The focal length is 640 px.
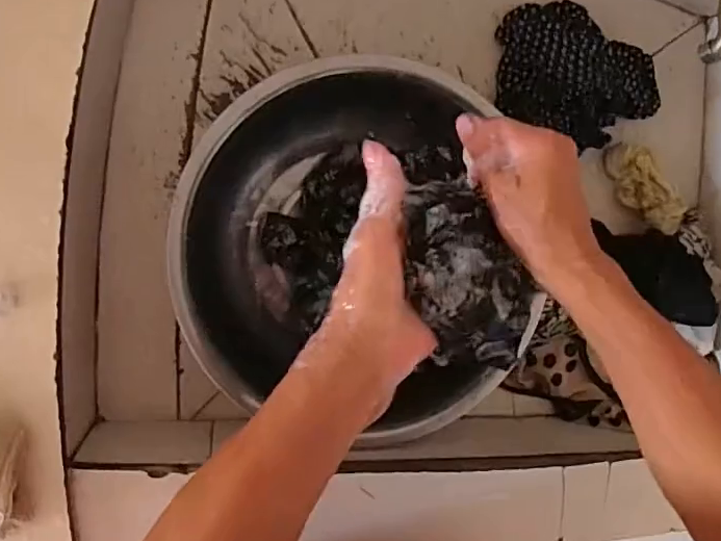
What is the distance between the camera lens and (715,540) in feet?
0.953

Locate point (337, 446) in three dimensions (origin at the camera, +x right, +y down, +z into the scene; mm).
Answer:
(-14, 95, 341)

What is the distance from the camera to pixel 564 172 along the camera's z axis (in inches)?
14.61

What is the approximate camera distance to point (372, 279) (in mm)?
357

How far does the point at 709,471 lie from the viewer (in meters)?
0.297

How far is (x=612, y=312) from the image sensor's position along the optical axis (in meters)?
0.351

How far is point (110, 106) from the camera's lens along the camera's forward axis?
58.5 cm

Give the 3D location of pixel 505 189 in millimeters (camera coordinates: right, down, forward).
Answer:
(86, -51, 380)

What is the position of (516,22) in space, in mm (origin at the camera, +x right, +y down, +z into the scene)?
(156, -273, 638)

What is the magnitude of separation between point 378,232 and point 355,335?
60 mm

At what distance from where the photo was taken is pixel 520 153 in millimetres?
381

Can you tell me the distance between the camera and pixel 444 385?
0.588 meters

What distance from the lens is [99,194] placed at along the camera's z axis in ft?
1.943
